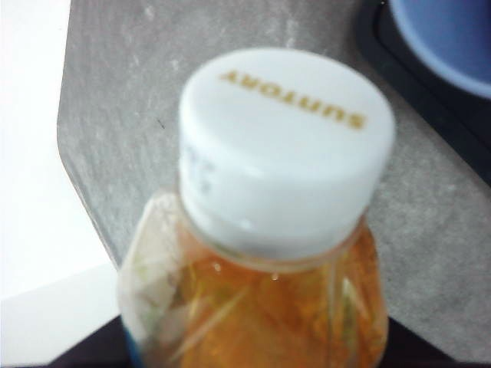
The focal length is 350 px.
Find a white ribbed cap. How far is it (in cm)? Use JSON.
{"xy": [287, 130], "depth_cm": 18.3}
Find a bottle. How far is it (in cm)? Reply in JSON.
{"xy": [249, 270], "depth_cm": 9.8}
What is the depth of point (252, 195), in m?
0.215
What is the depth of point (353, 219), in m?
0.251
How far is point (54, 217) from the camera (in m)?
0.745
